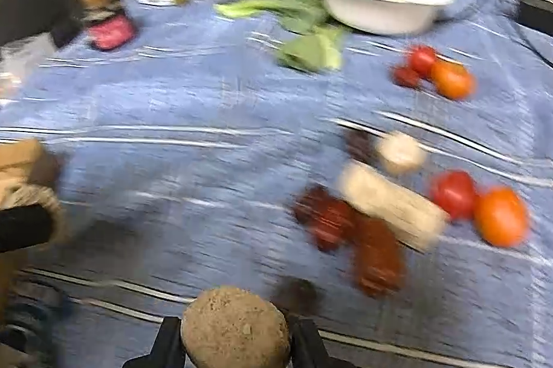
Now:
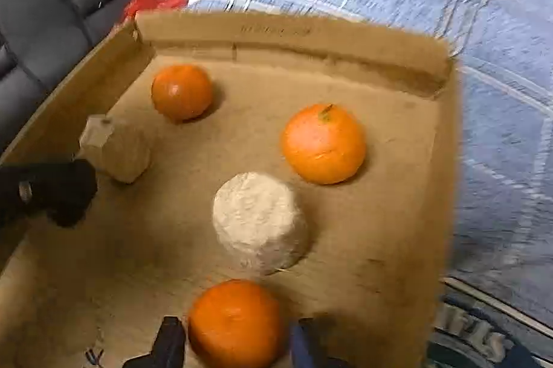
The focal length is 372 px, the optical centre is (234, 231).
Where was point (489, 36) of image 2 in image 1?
[111, 105]
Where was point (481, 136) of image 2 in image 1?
[71, 182]
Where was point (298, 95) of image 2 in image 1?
out of view
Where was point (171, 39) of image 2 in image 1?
out of view
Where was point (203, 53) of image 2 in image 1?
out of view
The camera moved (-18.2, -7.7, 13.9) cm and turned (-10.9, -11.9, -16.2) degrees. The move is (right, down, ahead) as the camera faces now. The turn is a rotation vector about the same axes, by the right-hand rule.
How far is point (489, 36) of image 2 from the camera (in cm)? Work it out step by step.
Same point in image 1: (111, 105)
Lens distortion: too large to triangulate
Depth by eye ≈ 18.2 cm
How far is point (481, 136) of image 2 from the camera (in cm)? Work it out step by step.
Same point in image 1: (71, 182)
Lens distortion: too large to triangulate
Depth by eye ≈ 15.8 cm
